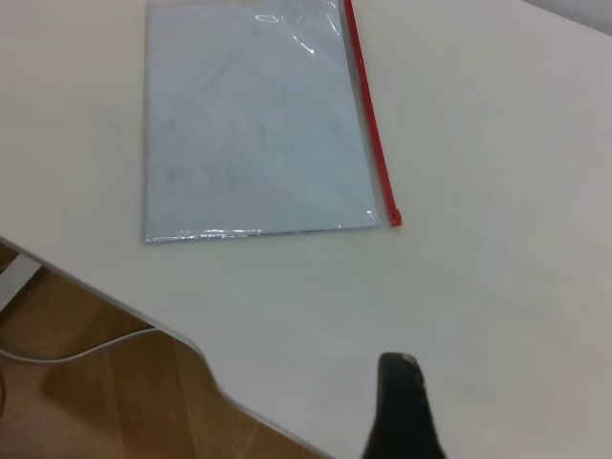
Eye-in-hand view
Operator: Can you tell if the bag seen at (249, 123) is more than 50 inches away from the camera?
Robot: no
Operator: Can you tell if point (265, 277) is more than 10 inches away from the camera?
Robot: yes
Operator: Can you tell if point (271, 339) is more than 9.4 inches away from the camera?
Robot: yes
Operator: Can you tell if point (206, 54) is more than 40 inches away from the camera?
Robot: no
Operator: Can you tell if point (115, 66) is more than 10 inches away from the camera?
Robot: yes
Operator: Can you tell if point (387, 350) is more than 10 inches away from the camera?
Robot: yes
